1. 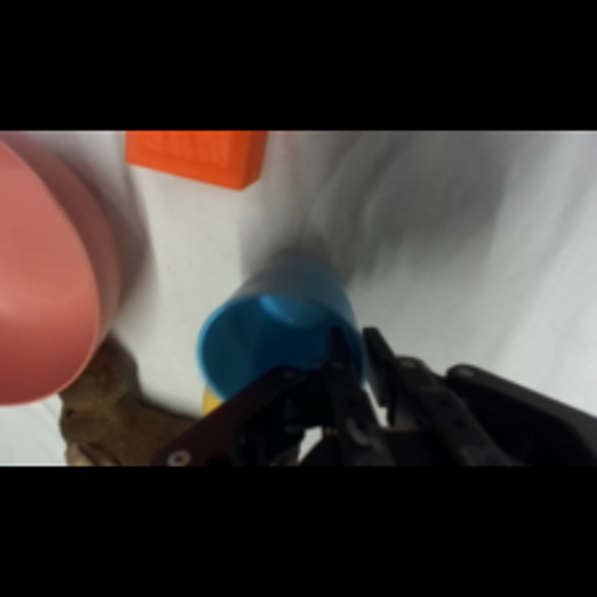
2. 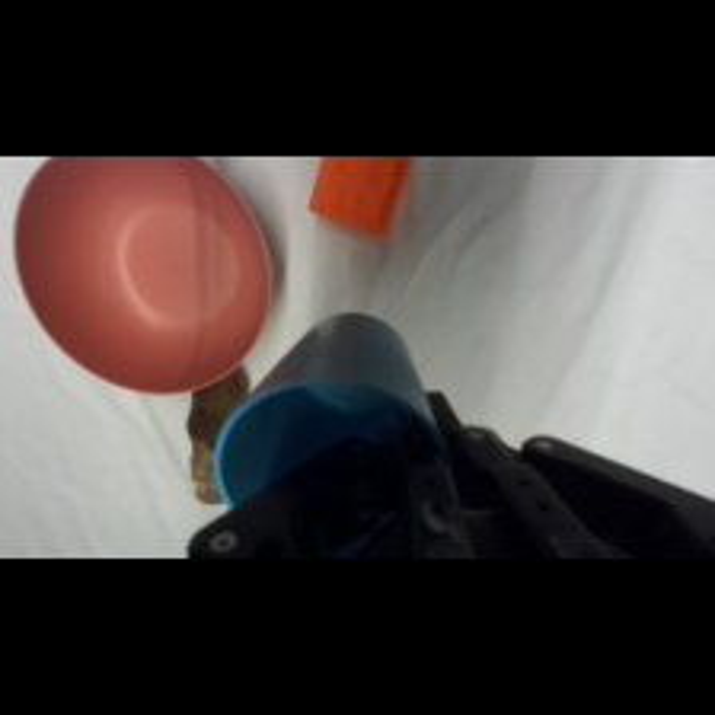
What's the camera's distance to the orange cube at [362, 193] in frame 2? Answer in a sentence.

The orange cube at [362, 193] in frame 2 sits 25.2 centimeters from the camera.

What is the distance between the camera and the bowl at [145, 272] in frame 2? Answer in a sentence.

From the lens, the bowl at [145, 272] in frame 2 is about 32.1 centimeters away.

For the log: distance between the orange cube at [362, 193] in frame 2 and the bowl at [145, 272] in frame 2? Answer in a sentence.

The bowl at [145, 272] in frame 2 lies at a distance from the orange cube at [362, 193] in frame 2 of about 19.6 centimeters.

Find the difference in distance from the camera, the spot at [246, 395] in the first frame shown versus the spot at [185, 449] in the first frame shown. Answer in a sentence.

The depth of the spot at [246, 395] in the first frame shown exceeds that of the spot at [185, 449] in the first frame shown by 2.1 centimeters.

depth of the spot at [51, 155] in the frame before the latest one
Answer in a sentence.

The spot at [51, 155] in the frame before the latest one lies at roughly 16.6 centimeters from the camera.

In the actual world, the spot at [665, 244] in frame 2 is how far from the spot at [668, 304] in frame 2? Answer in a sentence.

The spot at [665, 244] in frame 2 and the spot at [668, 304] in frame 2 sit about 5.1 centimeters from each other.

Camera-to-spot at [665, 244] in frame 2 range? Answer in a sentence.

Measured from the camera, the spot at [665, 244] in frame 2 is 30.7 centimeters away.

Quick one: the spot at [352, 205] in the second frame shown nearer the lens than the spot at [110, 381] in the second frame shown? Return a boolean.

True

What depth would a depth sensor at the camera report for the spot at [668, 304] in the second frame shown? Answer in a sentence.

The spot at [668, 304] in the second frame shown appears at a camera distance of 32.2 centimeters.

